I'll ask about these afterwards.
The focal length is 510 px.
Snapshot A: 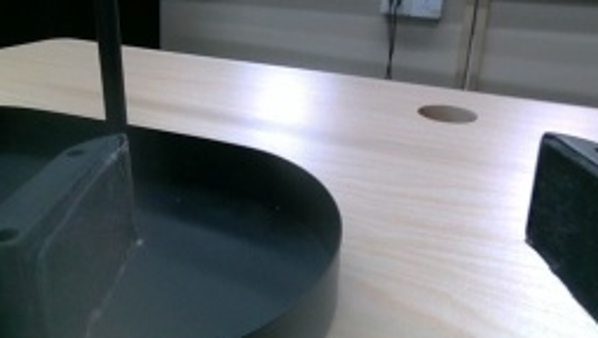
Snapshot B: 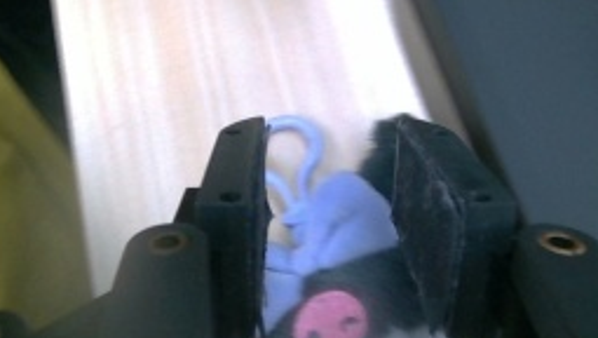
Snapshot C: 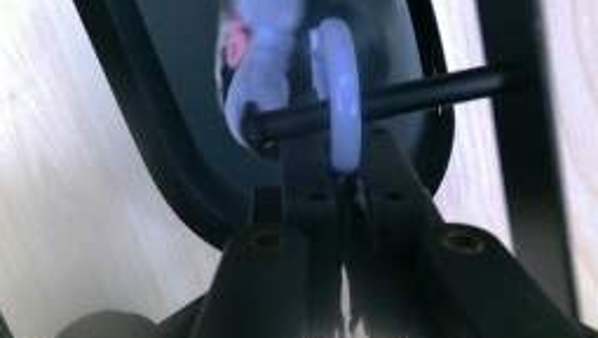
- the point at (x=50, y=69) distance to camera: 27 centimeters
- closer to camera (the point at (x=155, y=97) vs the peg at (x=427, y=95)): the peg at (x=427, y=95)
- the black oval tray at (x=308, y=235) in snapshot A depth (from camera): 24 centimeters
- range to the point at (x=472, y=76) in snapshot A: 140 centimeters
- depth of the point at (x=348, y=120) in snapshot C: 9 centimeters
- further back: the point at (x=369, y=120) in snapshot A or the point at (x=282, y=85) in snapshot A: the point at (x=282, y=85) in snapshot A
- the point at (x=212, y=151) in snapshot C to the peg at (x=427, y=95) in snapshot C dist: 20 centimeters
